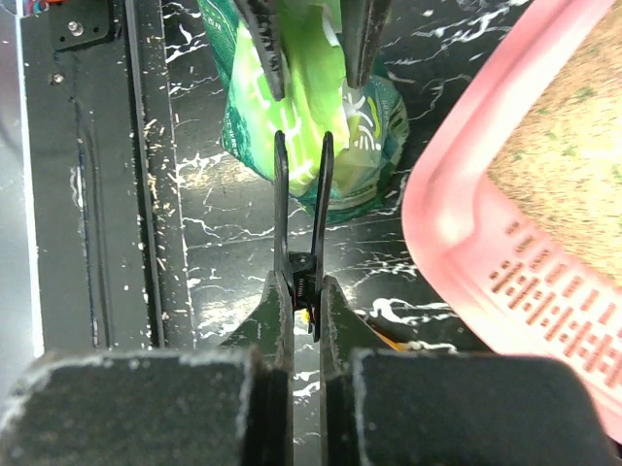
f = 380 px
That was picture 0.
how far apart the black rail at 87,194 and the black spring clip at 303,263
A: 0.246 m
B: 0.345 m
B
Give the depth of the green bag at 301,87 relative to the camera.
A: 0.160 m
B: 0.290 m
A
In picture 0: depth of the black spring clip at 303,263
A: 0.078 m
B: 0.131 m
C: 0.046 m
B
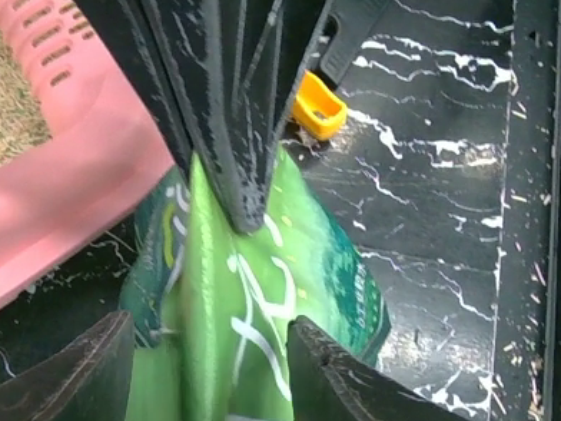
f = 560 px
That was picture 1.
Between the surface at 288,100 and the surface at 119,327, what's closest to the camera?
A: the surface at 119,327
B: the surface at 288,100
A
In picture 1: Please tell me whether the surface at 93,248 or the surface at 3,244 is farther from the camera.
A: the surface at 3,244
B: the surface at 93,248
B
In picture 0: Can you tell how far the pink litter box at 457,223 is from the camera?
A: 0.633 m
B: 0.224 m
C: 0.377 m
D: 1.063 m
B
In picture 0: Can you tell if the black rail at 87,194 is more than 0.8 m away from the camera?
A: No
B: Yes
A
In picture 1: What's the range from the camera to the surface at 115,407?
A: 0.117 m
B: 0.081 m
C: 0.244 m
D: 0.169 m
A
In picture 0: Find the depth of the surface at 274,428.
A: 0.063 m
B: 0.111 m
A
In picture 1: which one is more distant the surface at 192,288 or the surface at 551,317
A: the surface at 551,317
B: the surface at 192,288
A
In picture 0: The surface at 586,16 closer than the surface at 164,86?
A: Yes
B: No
A
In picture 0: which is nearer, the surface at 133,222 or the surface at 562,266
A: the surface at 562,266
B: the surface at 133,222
A
